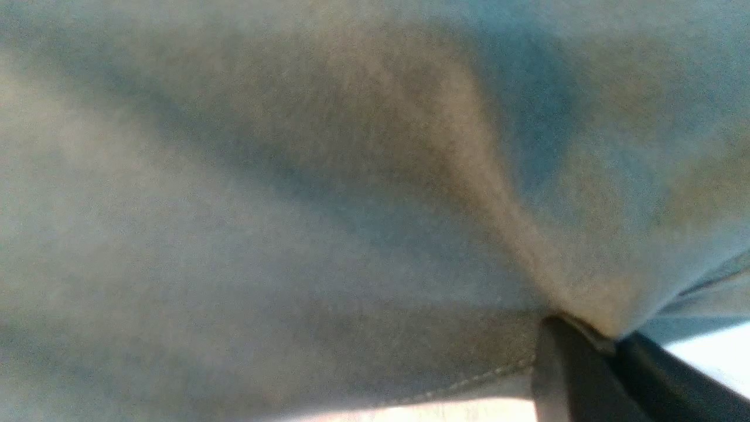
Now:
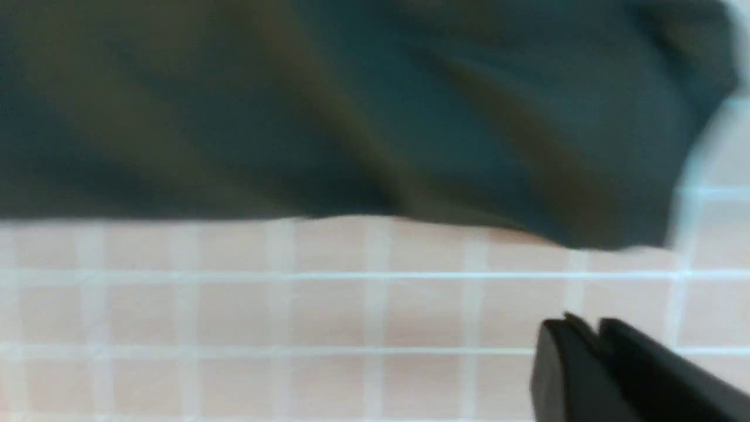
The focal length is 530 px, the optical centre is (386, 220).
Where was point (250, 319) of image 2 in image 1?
out of view
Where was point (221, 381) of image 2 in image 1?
out of view
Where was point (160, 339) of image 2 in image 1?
out of view
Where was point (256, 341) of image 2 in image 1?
out of view
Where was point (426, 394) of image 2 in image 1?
out of view
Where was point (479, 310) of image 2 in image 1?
out of view
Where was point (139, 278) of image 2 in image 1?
out of view
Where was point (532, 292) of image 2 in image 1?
out of view
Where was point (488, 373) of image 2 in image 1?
out of view
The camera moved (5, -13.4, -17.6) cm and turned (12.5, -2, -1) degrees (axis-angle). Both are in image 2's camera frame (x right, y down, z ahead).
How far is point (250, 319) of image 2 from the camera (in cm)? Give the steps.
Same point in image 1: out of view, so can't triangulate
Estimated depth ≈ 26.3 cm
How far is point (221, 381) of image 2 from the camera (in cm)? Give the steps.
Same point in image 1: out of view, so can't triangulate
Estimated depth ≈ 27.0 cm
